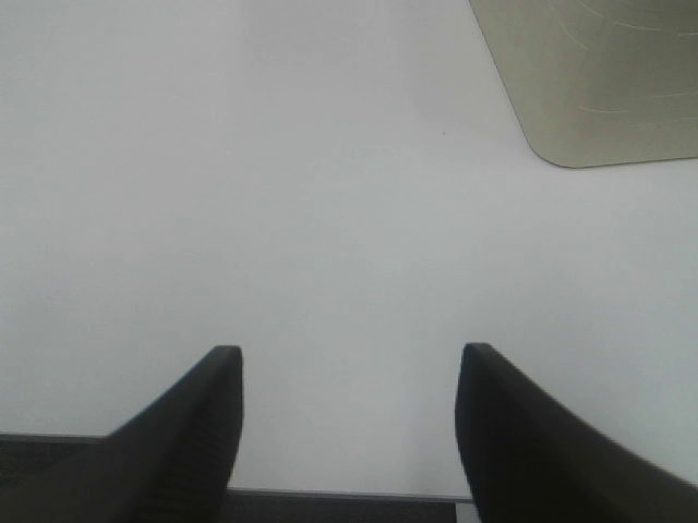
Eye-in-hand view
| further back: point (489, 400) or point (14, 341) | point (14, 341) |
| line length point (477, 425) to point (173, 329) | 27.8 centimetres |
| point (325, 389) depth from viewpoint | 32.7 centimetres |
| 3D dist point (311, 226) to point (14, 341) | 20.2 centimetres |
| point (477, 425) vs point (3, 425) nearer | point (477, 425) |
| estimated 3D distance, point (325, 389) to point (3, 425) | 18.7 centimetres |
